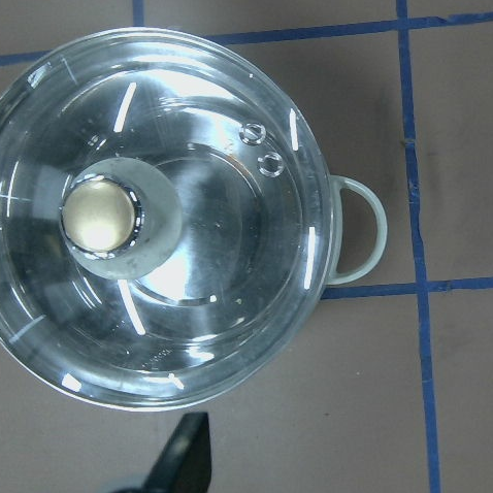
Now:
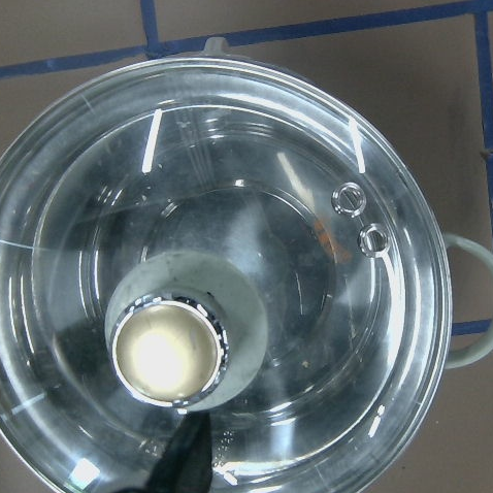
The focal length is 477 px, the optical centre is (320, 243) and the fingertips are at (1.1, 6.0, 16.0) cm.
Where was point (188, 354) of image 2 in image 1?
[112, 216]
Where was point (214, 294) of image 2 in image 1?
[142, 188]
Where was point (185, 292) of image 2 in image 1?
[117, 175]
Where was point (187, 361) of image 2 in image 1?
[111, 221]
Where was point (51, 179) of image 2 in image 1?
[44, 113]
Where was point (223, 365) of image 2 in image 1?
[137, 229]
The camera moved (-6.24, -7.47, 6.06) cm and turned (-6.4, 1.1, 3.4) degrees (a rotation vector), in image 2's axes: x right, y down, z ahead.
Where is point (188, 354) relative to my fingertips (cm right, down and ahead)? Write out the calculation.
Match in image 1: (112, 216)
Lens distortion: small
Corrected for the turn = (112, 216) rotated by (6.4, -1.1, -3.4) degrees = (96, 175)
Disparity in y = 175 − 354 = -179 px
Pixels from centre = 175 − 243 = -68 px
Depth = (focal length × move down − pixels from centre × move ahead) ÷ disparity = (477 × (-7.47) − (-68) × 6.06) ÷ (-179) = (-3563.19 − (-412.08)) ÷ (-179) = -3151.11 ÷ (-179) = 17.6 cm
Right of the camera = (x − centre x) × depth ÷ focal length = (188 − 320) × 17.6 ÷ 477 = -4.9 cm
Down from the camera = (y − centre y) × depth ÷ focal length = (354 − 243) × 17.6 ÷ 477 = 4.1 cm
Offset = (right, down, depth) − fingertips = (-4.9, 4.1, 17.6) − (1.1, 6.0, 16.0) = (-6.0, -1.9, 1.6) cm
Between the fingers? no
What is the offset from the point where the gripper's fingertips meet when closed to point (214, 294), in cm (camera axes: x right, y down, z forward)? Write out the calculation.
Match in image 1: (142, 188)
Lens distortion: small
Corrected for the turn = (142, 188) rotated by (6.4, -1.1, -3.4) degrees = (123, 144)
Disparity in y = 144 − 294 = -150 px
Pixels from centre = 144 − 243 = -99 px
Depth = (focal length × move down − pixels from centre × move ahead) ÷ disparity = (477 × (-7.47) − (-99) × 6.06) ÷ (-150) = (-3563.19 − (-599.94)) ÷ (-150) = -2963.25 ÷ (-150) = 19.8 cm
Right of the camera = (x − centre x) × depth ÷ focal length = (214 − 320) × 19.8 ÷ 477 = -4.4 cm
Down from the camera = (y − centre y) × depth ÷ focal length = (294 − 243) × 19.8 ÷ 477 = 2.1 cm
Offset = (right, down, depth) − fingertips = (-4.4, 2.1, 19.8) − (1.1, 6.0, 16.0) = (-5.5, -3.9, 3.8) cm
Between the fingers? no
